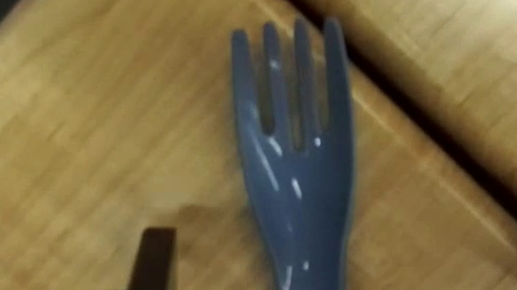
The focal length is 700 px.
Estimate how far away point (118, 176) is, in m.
0.17
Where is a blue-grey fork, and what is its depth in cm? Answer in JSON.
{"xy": [303, 222], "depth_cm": 15.9}
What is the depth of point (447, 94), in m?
0.16
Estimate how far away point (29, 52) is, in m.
0.17
